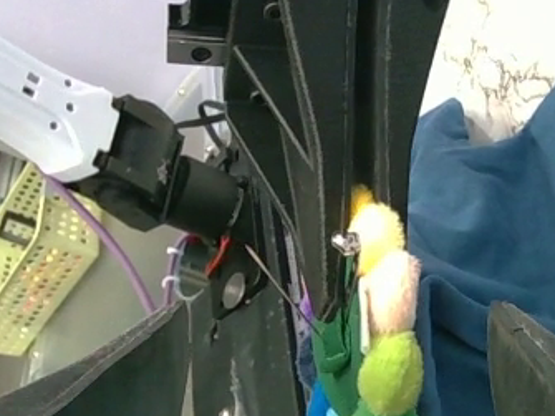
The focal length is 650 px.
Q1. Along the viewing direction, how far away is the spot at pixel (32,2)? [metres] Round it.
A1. approx. 0.75 metres

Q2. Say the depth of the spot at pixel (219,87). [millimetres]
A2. approx. 739 millimetres

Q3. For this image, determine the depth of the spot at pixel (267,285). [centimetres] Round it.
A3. approx. 52 centimetres

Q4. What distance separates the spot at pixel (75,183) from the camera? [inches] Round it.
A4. approx. 20 inches

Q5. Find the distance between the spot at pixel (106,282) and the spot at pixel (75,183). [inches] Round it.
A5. approx. 13 inches

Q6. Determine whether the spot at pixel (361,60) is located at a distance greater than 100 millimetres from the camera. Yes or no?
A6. yes

